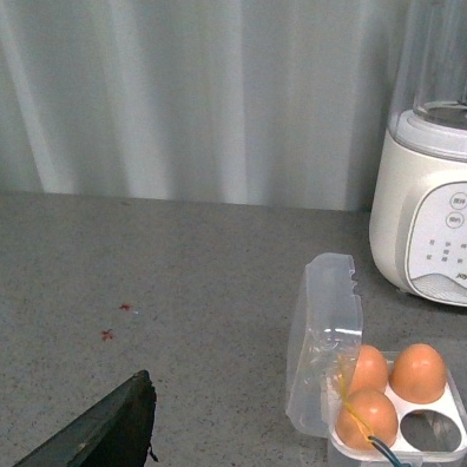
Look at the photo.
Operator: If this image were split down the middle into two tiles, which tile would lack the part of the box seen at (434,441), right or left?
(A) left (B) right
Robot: A
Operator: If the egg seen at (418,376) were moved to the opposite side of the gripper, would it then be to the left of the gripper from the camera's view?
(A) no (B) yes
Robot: B
